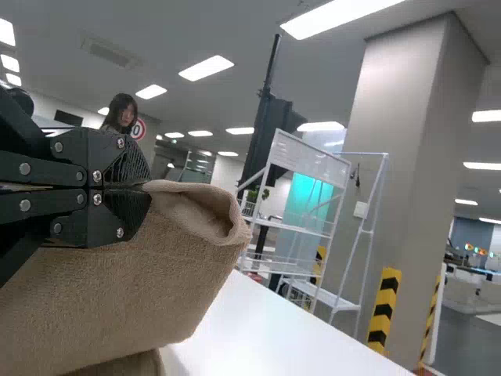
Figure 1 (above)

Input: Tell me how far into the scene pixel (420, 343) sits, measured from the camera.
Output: In camera coordinates, pixel (420, 343) has a depth of 8.1 feet.
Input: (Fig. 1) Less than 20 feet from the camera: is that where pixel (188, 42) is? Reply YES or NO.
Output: YES
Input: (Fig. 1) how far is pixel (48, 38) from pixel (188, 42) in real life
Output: The direct distance between pixel (188, 42) and pixel (48, 38) works out to 8.3 feet.
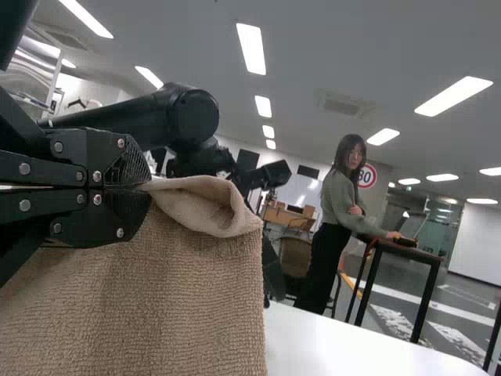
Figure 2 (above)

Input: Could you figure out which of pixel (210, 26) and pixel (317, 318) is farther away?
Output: Between pixel (210, 26) and pixel (317, 318), the greater distance from the camera belongs to pixel (210, 26).
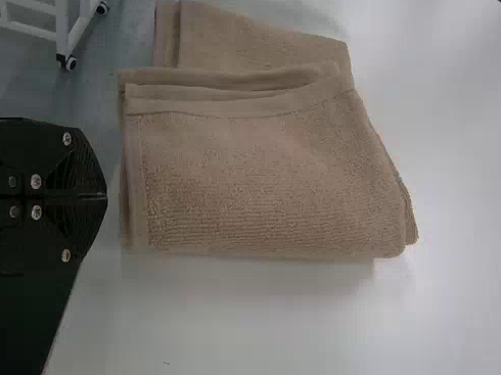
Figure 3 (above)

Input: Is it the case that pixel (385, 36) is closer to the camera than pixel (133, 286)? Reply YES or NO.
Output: NO
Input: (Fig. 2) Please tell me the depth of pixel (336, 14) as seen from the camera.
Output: Looking through the camera, pixel (336, 14) is about 9.2 feet away.
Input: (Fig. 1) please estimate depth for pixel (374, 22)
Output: Along the camera's viewing axis, pixel (374, 22) is 8.5 feet out.
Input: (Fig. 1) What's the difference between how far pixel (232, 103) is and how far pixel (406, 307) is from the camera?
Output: The extra depth of pixel (232, 103) over pixel (406, 307) is 11.2 feet.
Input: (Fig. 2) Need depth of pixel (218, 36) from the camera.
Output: The camera's distance to pixel (218, 36) comes out to 12.4 feet.
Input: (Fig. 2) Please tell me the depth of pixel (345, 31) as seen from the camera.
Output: The depth of pixel (345, 31) is 9.9 feet.
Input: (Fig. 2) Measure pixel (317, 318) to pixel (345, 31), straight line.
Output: Measured point to point, pixel (317, 318) and pixel (345, 31) are 10.1 feet apart.
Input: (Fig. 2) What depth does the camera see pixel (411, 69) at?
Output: Looking through the camera, pixel (411, 69) is about 11.0 feet away.
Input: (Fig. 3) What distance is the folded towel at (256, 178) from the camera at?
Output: The scene depth at the folded towel at (256, 178) is 0.8 feet.
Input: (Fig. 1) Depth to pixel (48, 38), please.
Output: In camera coordinates, pixel (48, 38) has a depth of 15.3 feet.
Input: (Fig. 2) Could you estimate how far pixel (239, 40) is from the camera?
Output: Looking through the camera, pixel (239, 40) is about 12.2 feet away.
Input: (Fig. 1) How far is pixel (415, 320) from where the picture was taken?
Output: Pixel (415, 320) has a depth from the camera of 7.8 feet.
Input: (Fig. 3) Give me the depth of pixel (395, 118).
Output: Pixel (395, 118) has a depth from the camera of 1.3 feet.
